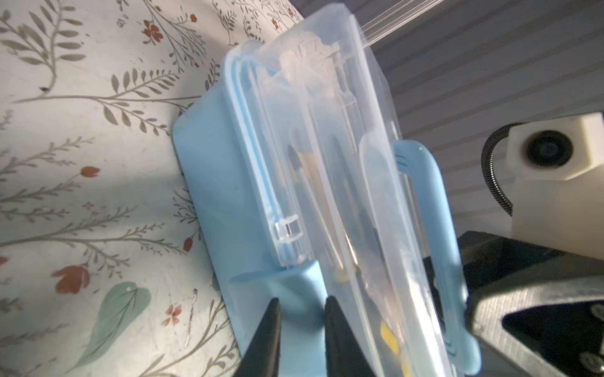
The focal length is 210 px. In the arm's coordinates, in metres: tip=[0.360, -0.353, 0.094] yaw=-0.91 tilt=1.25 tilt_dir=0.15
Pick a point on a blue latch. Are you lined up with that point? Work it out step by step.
Blue latch: pixel (294, 284)
Spot straight below the gripper: (300, 311)
Error right in the picture ~ -0.006 m
Error up in the picture ~ 0.010 m
Picture right, in the arm's axes = (cos(yaw), sin(yaw)) = (cos(-0.91), sin(-0.91)) = (0.614, -0.790)
Picture up, in the arm's axes = (-sin(yaw), cos(yaw)) = (0.790, 0.614)
Move = error right * picture right + error up * picture up = -0.006 * (0.614, -0.790) + 0.010 * (0.790, 0.614) = (0.004, 0.011) m
New position = tip + move = (0.360, -0.353) + (0.004, 0.011) = (0.364, -0.342) m
Distance to move = sqrt(0.004**2 + 0.011**2) = 0.012 m
Lined up (within 0.02 m)? 0.012 < 0.02, so yes
